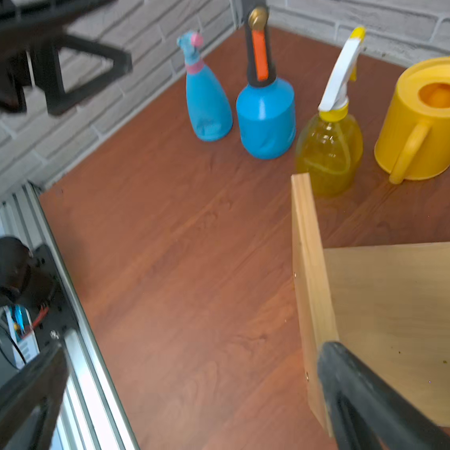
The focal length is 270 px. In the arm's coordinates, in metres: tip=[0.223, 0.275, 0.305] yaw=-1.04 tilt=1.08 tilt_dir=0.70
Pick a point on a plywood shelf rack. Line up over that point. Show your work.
Plywood shelf rack: at (445, 323)
Spot straight below the gripper: (265, 388)
Error right in the image ≈ 0.178 m
Error up in the image ≈ 0.046 m
Image right, in the arm's axes = (cos(yaw), sin(yaw)) = (cos(-1.04), sin(-1.04)) = (0.506, -0.862)
Image up, in the arm's axes = (-sin(yaw), cos(yaw)) = (0.862, 0.506)
Move = error right × image right + error up × image up = 0.178 × (0.506, -0.862) + 0.046 × (0.862, 0.506) = (0.130, -0.130) m
Goal = tip + move = (0.223, 0.275) + (0.130, -0.130) = (0.353, 0.145) m
Distance to move = √(0.130² + (-0.130)²) = 0.184 m
Lined up to begin with (within 0.02 m)? 0.184 ≥ 0.02, so no
